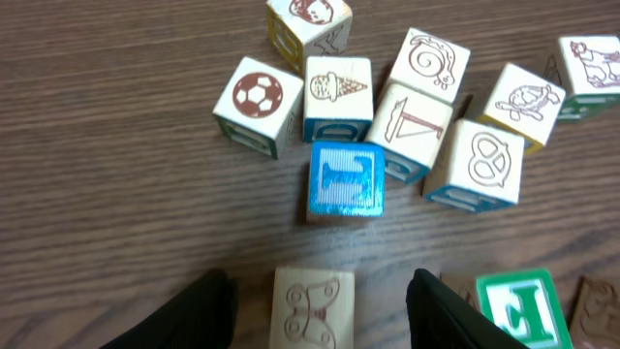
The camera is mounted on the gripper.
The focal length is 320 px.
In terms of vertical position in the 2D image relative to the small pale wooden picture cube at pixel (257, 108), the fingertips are further down.
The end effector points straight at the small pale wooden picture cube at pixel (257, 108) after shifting 2 centimeters left and 4 centimeters up.
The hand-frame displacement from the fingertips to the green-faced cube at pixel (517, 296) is 8 centimeters right, 2 centimeters down and 1 centimeter forward.
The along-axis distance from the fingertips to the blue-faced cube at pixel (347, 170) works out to 4 centimeters.
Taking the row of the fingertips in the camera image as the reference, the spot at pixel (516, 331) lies below it.
